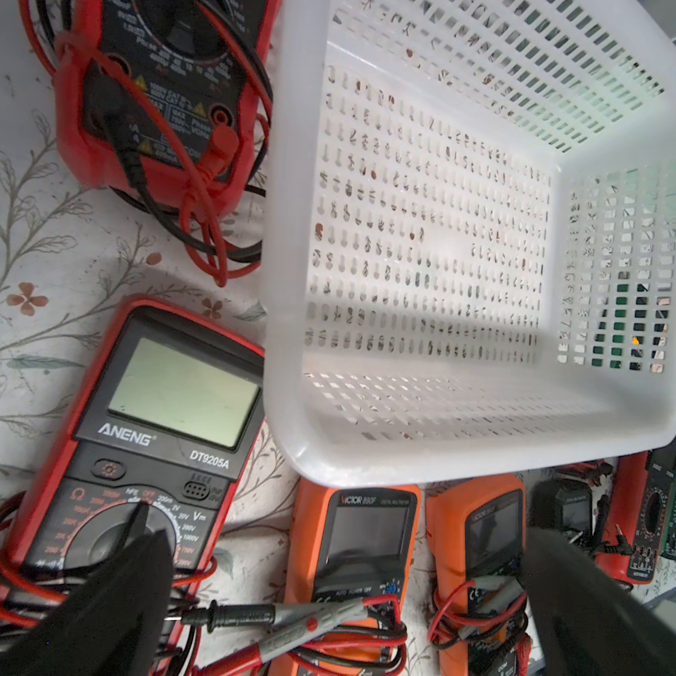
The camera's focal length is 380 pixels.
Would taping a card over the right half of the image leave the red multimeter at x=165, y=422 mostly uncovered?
yes

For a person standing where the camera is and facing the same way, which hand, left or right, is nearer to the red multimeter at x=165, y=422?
left

